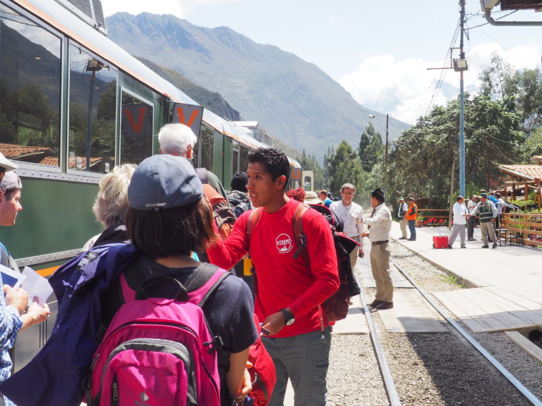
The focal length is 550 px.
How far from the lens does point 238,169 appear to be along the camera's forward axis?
13688 mm

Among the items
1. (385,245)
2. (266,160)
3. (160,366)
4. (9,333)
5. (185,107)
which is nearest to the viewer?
(160,366)

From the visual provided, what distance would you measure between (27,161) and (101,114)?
154 cm

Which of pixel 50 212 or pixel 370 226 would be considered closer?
pixel 50 212

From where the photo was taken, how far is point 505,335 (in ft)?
23.6

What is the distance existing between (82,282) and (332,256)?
5.26 ft

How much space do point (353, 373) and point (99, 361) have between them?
4708 millimetres

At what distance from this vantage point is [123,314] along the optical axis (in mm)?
1564

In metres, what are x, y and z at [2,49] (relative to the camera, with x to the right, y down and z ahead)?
(-1.80, -1.03, 3.68)

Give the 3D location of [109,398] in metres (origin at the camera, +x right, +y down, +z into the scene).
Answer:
(-0.43, 0.53, 1.47)

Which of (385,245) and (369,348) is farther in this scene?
(385,245)

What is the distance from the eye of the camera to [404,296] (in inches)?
398

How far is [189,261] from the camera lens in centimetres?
173

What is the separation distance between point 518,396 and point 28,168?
463cm

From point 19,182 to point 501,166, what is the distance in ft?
77.7

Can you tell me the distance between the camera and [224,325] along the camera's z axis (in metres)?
1.64

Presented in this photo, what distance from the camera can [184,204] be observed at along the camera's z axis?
1.70 metres

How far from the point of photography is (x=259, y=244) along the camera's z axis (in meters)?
3.07

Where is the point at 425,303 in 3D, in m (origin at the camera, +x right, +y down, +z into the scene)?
(2.67, 1.74, 9.48)

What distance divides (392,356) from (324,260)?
3957mm

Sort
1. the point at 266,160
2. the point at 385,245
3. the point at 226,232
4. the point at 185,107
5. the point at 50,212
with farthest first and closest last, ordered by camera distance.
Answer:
the point at 385,245 → the point at 185,107 → the point at 50,212 → the point at 226,232 → the point at 266,160

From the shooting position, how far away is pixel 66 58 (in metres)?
4.54

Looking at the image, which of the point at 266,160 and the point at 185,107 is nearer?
the point at 266,160
